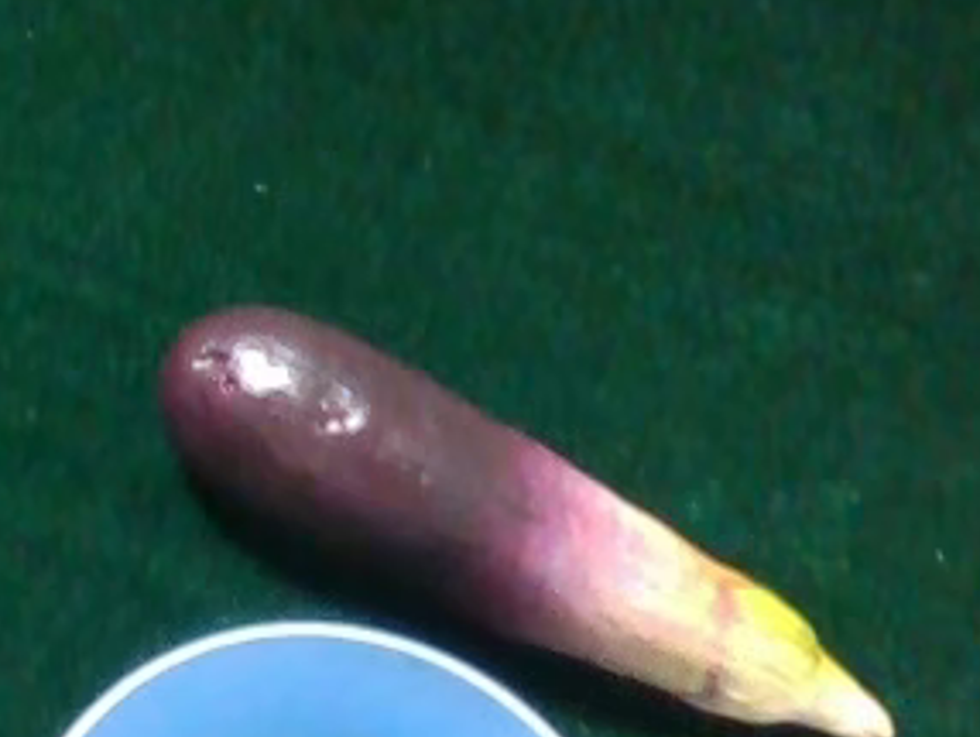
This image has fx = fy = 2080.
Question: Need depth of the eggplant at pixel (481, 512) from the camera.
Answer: 44.6 centimeters

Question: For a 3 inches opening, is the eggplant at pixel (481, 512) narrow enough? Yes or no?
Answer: yes

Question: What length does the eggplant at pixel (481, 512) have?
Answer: 17.5 centimeters

